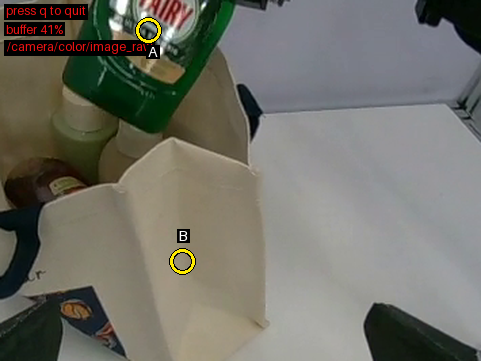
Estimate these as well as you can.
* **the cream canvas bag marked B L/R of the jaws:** left
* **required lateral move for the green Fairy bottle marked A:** left
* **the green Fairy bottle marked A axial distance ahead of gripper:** 27.5 cm
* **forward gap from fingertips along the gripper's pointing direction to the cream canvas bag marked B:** 20.6 cm
